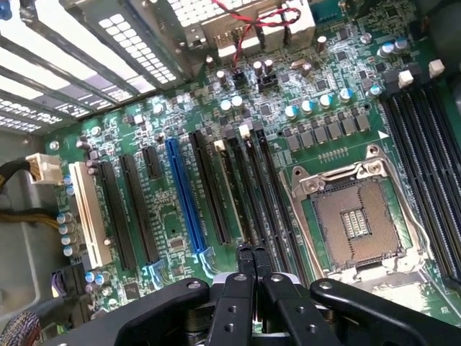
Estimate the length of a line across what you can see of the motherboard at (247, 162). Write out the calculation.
Actual size ≈ 30.1 cm
Opposite edges: (62, 162), (449, 162)
Size in the image = 449 − 62 = 387 px
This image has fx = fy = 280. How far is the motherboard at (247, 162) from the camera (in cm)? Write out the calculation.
Depth = focal length × actual size / size in the image = 280 × 30.1 / 387 = 21.8 cm
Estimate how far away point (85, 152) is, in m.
0.24
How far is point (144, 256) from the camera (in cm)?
21.9
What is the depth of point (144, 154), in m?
0.22
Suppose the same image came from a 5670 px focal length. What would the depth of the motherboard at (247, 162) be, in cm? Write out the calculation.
Depth = focal length × actual size / size in the image = 5670 × 30.1 / 387 = 441.0 cm
